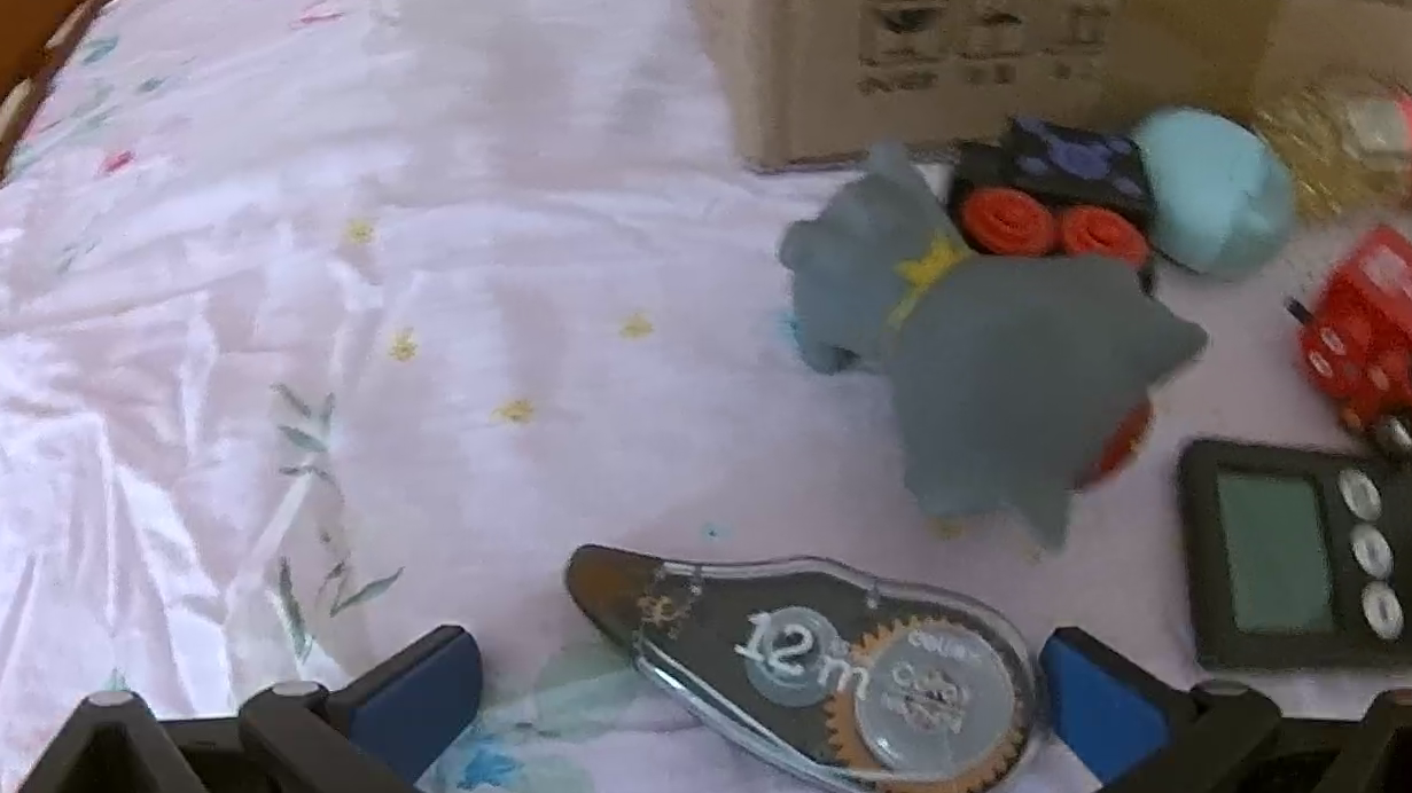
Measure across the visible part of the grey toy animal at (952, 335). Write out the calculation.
Real size ≈ 6.8 cm
Opposite edges: (796, 224), (1107, 446)
Apparent size = √((1107 - 796)² + (446 - 224)²) = 382 px
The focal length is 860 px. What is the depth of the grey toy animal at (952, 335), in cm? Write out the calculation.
Depth = focal length · real size / apparent size = 860 · 6.8 / 382 = 15.3 cm
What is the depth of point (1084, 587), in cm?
15.7
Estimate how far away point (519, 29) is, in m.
0.252
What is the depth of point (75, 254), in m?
0.204
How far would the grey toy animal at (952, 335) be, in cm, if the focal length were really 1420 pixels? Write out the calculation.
Depth = focal length · real size / apparent size = 1420 · 6.8 / 382 = 25.3 cm
